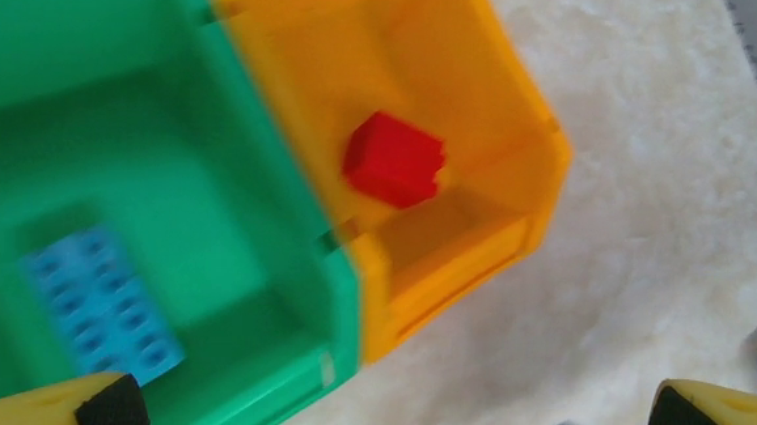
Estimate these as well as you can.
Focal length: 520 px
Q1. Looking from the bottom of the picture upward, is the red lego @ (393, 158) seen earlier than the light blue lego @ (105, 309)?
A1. no

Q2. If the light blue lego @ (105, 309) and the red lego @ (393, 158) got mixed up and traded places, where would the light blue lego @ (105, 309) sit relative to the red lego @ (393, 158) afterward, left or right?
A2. right

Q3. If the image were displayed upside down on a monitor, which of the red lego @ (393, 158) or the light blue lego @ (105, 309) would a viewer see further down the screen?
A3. the red lego

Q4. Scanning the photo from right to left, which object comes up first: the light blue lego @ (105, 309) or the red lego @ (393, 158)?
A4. the red lego

